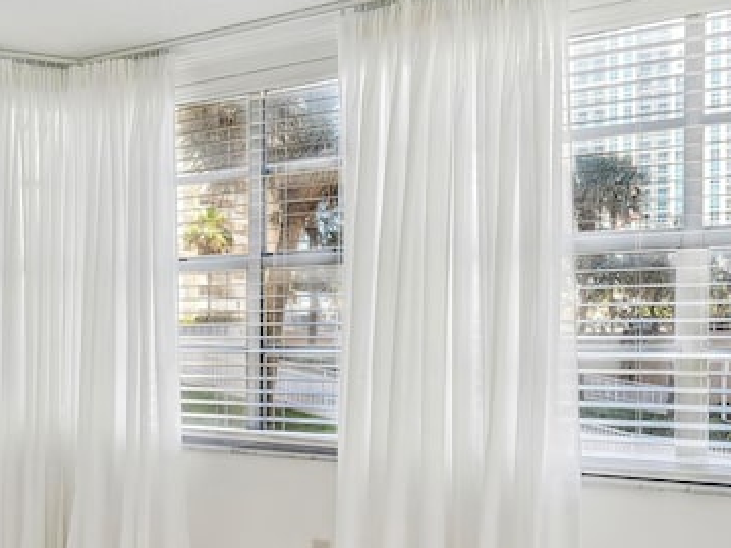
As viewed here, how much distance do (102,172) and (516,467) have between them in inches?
83.2

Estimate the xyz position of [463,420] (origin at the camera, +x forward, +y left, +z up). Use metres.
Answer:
(2.37, -0.32, -0.48)

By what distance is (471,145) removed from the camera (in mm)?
2431

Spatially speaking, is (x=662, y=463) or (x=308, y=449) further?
(x=308, y=449)

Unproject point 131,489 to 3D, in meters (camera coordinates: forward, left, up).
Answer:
(3.02, 0.93, -0.87)

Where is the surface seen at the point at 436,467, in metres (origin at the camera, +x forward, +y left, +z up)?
(2.37, -0.24, -0.64)

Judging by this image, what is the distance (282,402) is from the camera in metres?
3.07

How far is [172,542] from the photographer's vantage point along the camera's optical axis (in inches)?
118

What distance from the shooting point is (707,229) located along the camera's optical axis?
2.23 metres

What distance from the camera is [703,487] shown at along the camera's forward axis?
211 centimetres

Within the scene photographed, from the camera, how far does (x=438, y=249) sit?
2.45 m

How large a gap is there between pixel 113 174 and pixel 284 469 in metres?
1.41

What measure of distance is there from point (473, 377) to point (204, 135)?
67.4 inches

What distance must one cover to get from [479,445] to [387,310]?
1.80 ft

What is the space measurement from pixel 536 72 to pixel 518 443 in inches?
46.0

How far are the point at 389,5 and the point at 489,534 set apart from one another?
72.0 inches

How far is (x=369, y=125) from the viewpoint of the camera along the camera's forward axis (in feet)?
8.59

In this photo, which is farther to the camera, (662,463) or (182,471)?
(182,471)

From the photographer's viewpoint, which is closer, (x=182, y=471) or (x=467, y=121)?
(x=467, y=121)

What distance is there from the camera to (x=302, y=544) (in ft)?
9.46

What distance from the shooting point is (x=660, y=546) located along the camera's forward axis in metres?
2.17
